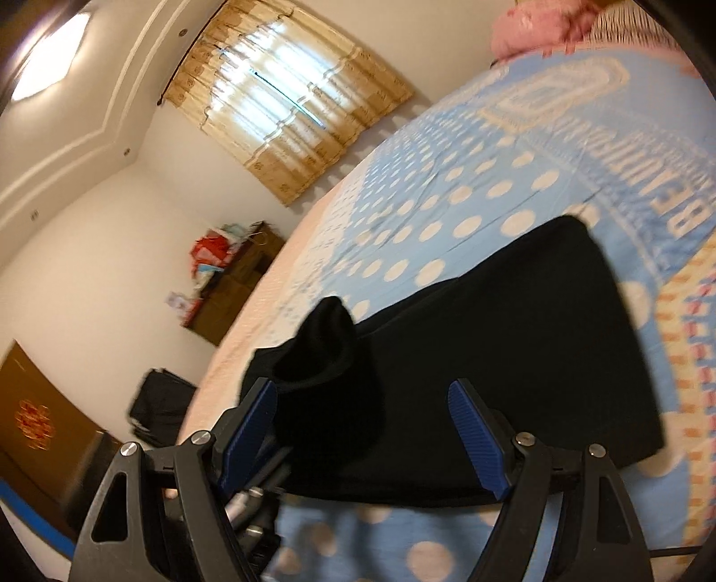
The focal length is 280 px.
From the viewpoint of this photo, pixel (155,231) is 213.2 centimetres away.
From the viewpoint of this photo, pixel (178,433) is 150.7 centimetres away.
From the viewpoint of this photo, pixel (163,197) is 228.1 centimetres away.
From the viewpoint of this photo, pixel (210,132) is 191.6 centimetres away.
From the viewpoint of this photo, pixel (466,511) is 10.8 centimetres away.
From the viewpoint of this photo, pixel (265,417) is 9.5 centimetres away.
